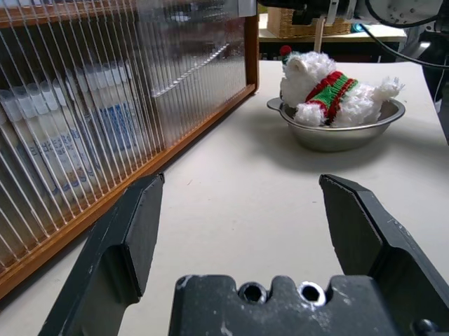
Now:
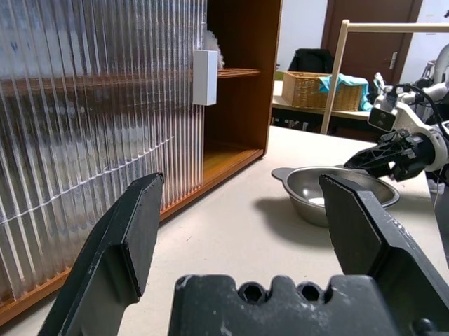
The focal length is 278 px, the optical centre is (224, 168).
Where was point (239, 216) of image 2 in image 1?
[239, 153]
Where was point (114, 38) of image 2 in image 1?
out of view
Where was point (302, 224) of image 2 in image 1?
[305, 152]
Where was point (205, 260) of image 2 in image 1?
[210, 200]
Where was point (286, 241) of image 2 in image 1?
[290, 171]
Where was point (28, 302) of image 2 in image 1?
[35, 263]
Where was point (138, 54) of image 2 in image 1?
out of view
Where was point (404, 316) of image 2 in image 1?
on the gripper
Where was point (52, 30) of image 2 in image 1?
out of view
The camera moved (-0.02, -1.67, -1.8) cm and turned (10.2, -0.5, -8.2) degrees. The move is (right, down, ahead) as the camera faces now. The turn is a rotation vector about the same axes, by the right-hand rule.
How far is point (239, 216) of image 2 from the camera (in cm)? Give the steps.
Same point in image 1: (239, 153)
Lens distortion: small
Corrected for the turn = (239, 153) rotated by (-10.2, 0.5, 8.2) degrees = (240, 205)
Disparity in y = 205 − 216 = -11 px
Pixels from centre = 205 − 168 = 37 px
Depth = (focal length × move down − pixels from centre × move ahead) ÷ disparity = (278 × (-1.67) − 37 × (-1.8)) ÷ (-11) = (-464.26 − (-66.6)) ÷ (-11) = -397.66 ÷ (-11) = 36.2 cm
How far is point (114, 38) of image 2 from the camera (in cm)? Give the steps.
Same point in image 1: out of view, so can't triangulate
Estimated depth ≈ 21.8 cm
